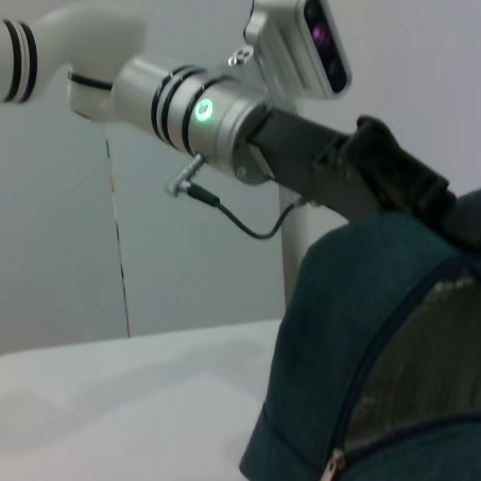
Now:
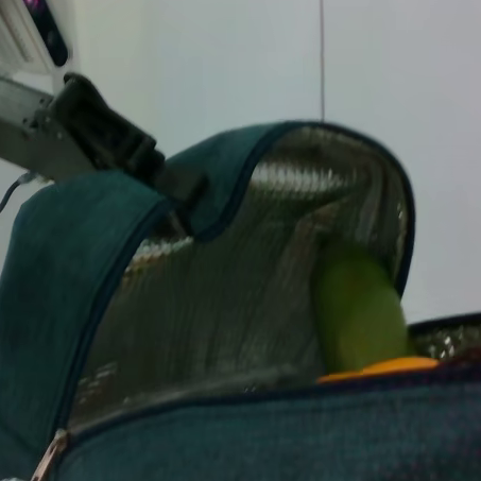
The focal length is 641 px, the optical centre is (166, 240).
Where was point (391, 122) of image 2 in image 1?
out of view
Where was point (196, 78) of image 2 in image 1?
[440, 98]
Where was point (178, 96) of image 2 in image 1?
[417, 116]
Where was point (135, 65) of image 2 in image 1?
[368, 85]
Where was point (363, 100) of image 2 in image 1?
out of view
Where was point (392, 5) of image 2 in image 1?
out of view
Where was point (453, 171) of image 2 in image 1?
out of view
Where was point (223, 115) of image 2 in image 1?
[471, 136]
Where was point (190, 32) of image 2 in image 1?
[435, 52]
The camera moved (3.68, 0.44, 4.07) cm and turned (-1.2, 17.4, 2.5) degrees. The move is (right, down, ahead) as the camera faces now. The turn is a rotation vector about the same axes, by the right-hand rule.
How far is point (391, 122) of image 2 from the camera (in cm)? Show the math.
In image 1: out of view, so can't triangulate
Depth by eye ≈ 51.4 cm
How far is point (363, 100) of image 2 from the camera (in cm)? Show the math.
In image 1: out of view, so can't triangulate
Depth by eye ≈ 53.9 cm
